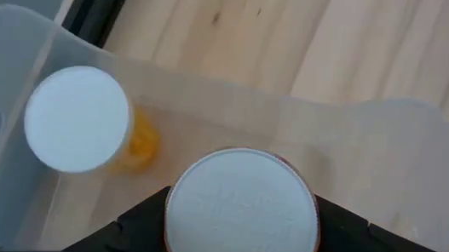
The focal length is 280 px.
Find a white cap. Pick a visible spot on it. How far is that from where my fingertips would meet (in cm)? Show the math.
Where the fingertips would meet: at (238, 203), depth ≈ 11.0 cm
White cap: at (78, 117), depth ≈ 11.3 cm
Forward = object depth - fingertip depth = 11.3 - 11.0 = 0.3 cm
Right of the fingertips ≈ -6.5 cm
Down from the fingertips ≈ -3.5 cm
Straight-line distance = √(forward² + right² + down²) = √(0.3² + (-6.5)² + (-3.5)²) = 7.4 cm
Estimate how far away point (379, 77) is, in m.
0.183
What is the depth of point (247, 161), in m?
0.083
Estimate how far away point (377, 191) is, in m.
0.178
